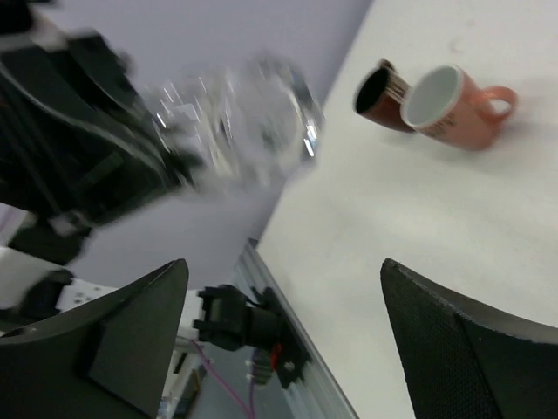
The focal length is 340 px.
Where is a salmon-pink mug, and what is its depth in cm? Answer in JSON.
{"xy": [454, 102], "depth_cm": 31.1}
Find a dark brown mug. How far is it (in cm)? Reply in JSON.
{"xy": [380, 93], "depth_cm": 44.5}
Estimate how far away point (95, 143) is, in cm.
17.1
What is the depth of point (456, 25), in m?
0.47
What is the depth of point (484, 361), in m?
0.07
